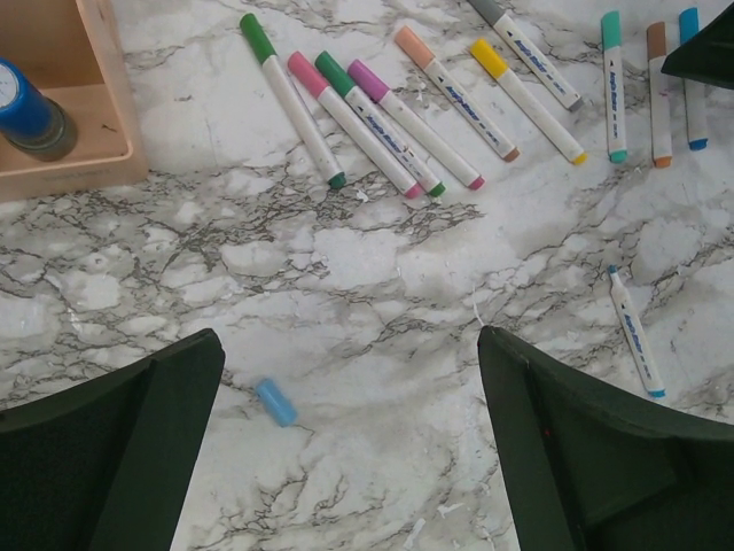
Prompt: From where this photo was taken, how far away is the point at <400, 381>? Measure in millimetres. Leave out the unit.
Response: 307

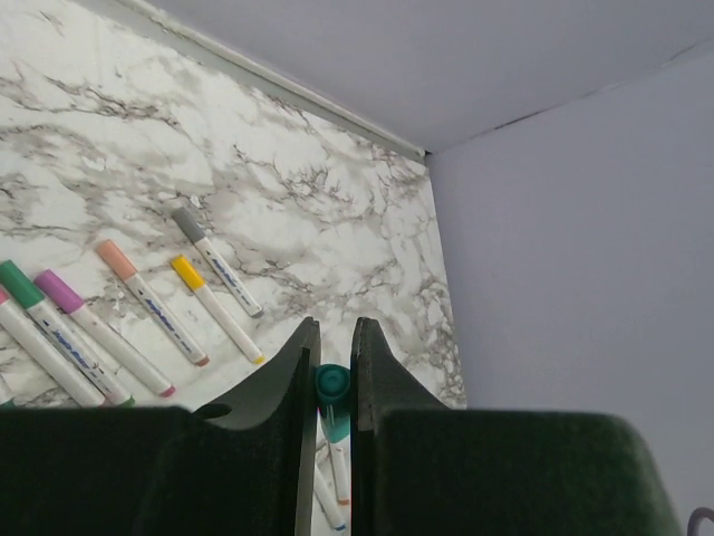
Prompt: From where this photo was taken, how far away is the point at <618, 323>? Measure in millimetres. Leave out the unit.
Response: 676

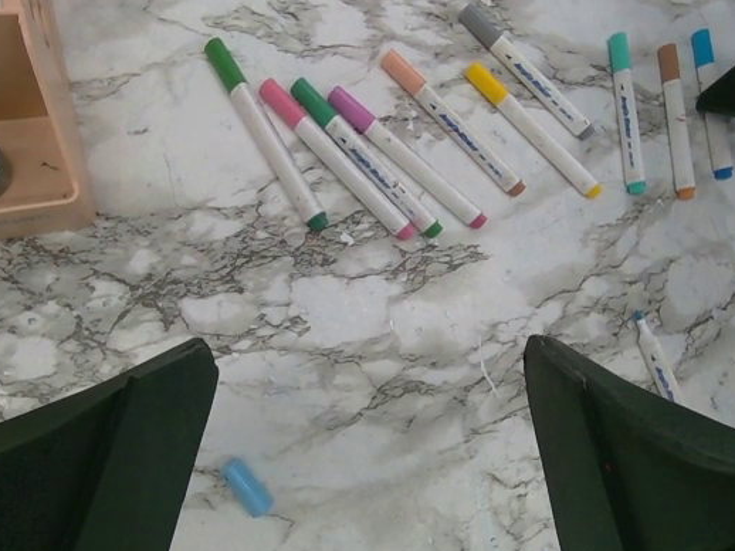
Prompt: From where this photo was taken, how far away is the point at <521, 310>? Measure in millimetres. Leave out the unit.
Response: 352

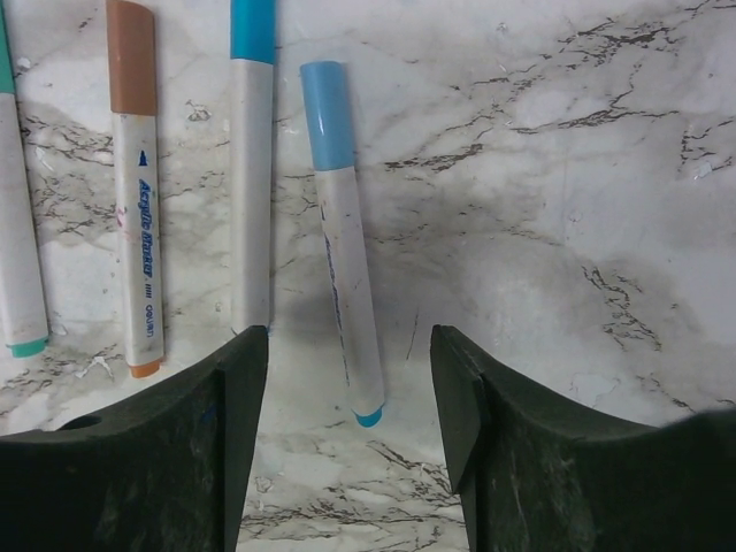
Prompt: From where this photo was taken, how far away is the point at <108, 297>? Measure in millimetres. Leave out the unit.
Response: 167

